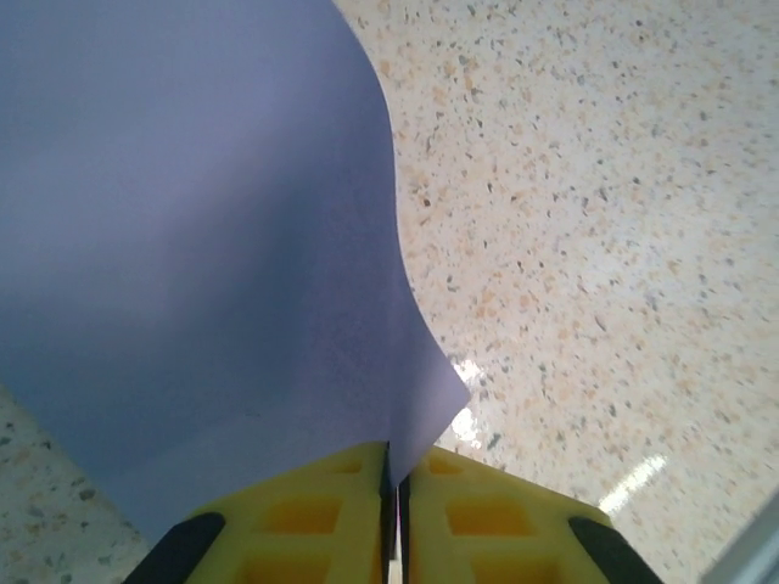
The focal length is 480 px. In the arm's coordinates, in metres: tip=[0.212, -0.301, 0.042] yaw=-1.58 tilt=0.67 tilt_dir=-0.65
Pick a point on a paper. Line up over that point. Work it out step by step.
Paper: pixel (196, 243)
Where the gripper would land: (347, 431)
Error right in the image ≈ -0.036 m
Error up in the image ≈ 0.045 m
Image right, in the arm's axes = (cos(yaw), sin(yaw)) = (cos(-1.58), sin(-1.58)) = (-0.009, -1.000)
Image up, in the arm's axes = (-sin(yaw), cos(yaw)) = (1.000, -0.009)
Move = error right · image right + error up · image up = -0.036 · (-0.009, -1.000) + 0.045 · (1.000, -0.009) = (0.045, 0.036) m
Target = tip + move = (0.212, -0.301) + (0.045, 0.036) = (0.257, -0.265) m
Length of the move = √(0.045² + 0.036²) = 0.058 m
Lined up before moving (within 0.02 m)? 0.058 ≥ 0.02, so no
